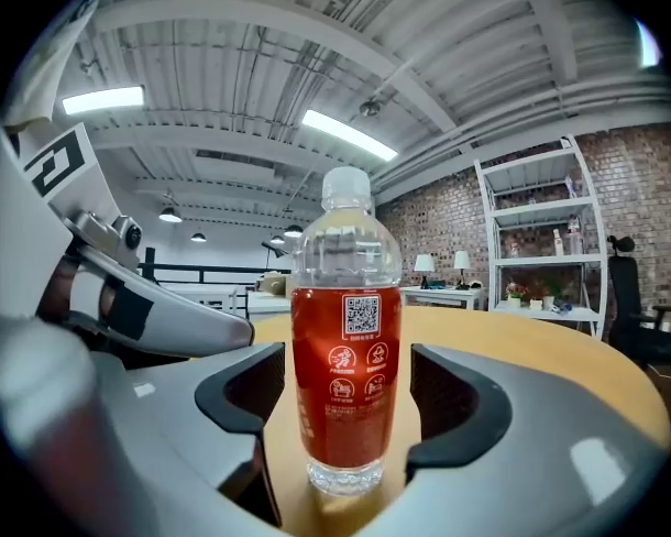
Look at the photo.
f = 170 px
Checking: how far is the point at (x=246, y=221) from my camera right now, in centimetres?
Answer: 495.9 cm
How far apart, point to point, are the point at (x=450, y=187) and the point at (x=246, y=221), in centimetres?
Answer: 547.4 cm
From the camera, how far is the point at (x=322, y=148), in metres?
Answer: 2.382 m
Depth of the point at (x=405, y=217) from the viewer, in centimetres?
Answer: 260.9 cm
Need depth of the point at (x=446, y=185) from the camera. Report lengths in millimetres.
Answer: 1938 mm
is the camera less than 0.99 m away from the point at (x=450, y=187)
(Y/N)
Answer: N
